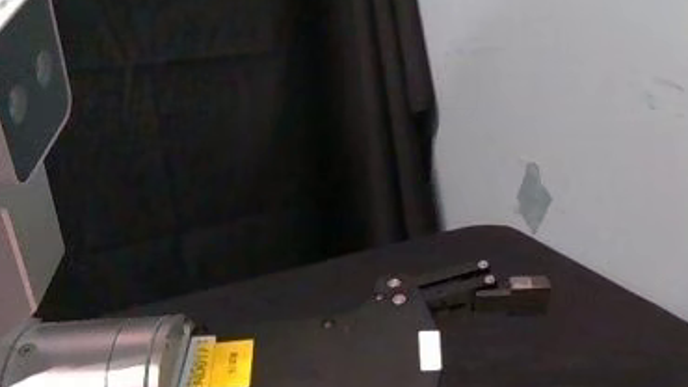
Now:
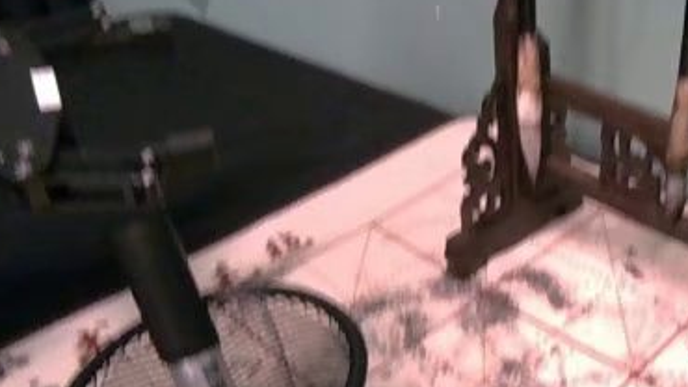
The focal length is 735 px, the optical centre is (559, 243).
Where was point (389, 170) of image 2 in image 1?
out of view
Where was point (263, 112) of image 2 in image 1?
[585, 346]
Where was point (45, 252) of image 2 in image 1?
out of view
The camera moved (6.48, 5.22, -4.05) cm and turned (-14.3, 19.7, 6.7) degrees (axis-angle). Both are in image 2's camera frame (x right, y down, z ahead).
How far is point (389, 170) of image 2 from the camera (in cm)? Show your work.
Match in image 1: out of view, so can't triangulate
Depth by eye ≈ 50.1 cm
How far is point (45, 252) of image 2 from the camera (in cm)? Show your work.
Match in image 1: out of view, so can't triangulate
Depth by eye ≈ 41.8 cm
